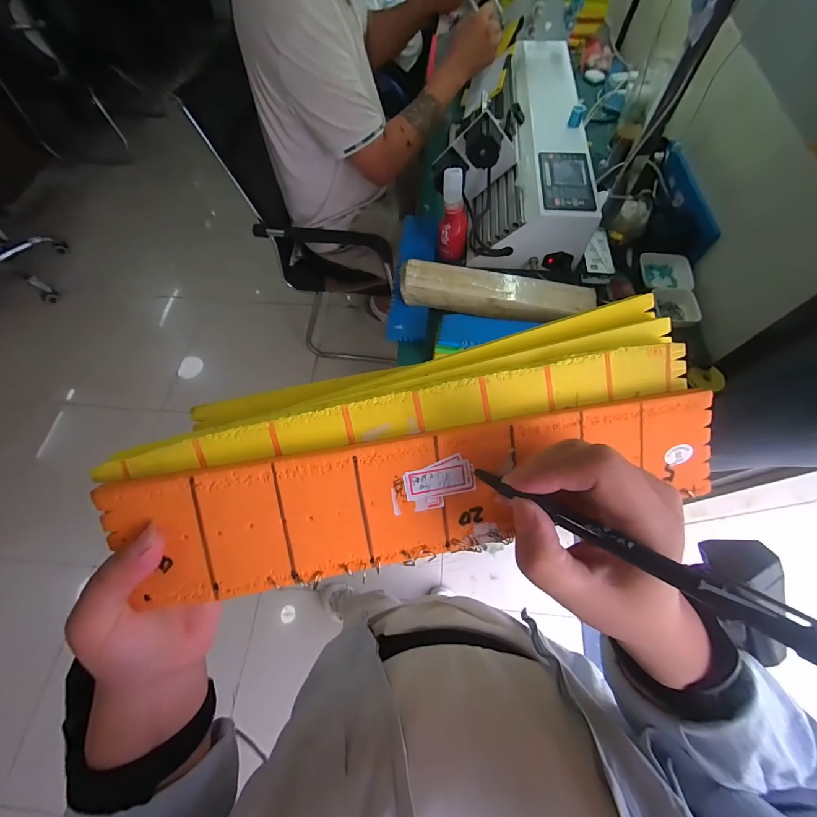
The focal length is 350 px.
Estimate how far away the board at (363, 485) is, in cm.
20.0
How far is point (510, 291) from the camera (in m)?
0.671
